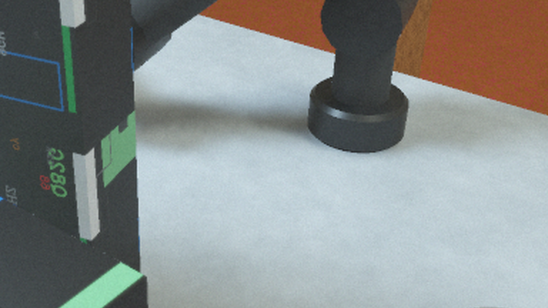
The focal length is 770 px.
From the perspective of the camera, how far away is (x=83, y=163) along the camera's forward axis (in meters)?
0.37

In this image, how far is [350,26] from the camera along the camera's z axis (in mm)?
584

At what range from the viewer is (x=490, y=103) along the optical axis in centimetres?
72.2

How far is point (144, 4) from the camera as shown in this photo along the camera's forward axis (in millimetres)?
559
